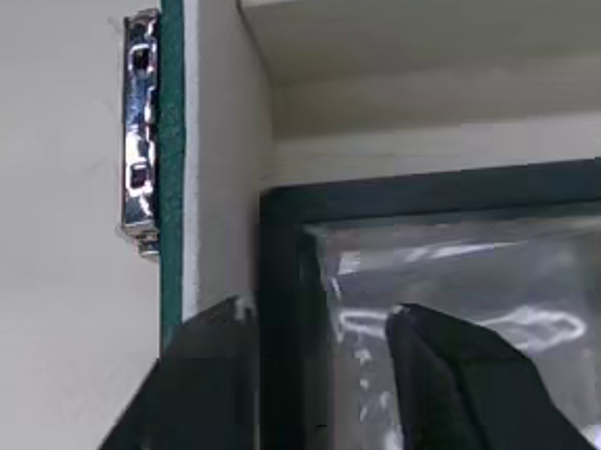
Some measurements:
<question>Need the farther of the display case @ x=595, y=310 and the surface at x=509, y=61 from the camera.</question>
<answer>The surface at x=509, y=61</answer>
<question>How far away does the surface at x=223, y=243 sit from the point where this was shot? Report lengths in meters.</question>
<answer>0.116 m</answer>
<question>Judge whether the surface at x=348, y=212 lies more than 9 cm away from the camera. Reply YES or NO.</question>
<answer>YES</answer>
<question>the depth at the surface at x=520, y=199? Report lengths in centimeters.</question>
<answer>12.3 cm</answer>
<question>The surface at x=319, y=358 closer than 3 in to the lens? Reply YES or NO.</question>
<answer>NO</answer>
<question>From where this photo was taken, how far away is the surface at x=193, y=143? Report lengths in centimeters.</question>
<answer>10.7 cm</answer>
